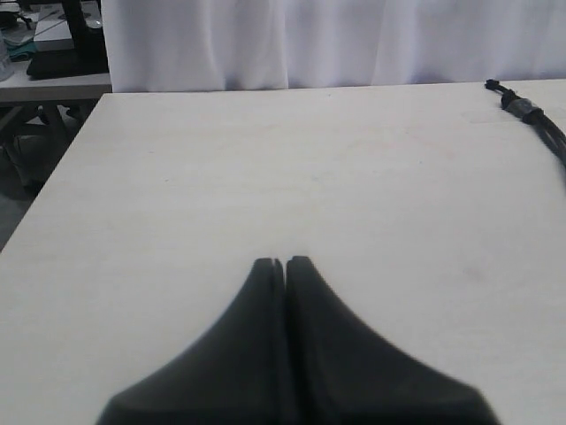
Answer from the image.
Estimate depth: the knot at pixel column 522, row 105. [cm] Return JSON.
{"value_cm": 57.5}
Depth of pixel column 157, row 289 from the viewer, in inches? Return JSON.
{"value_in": 13.7}
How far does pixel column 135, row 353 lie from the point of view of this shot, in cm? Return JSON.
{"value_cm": 30.1}
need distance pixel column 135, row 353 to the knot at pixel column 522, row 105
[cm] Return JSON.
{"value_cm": 54.5}
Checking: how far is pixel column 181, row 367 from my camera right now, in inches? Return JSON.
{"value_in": 2.6}
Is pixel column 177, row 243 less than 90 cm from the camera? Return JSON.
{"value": true}
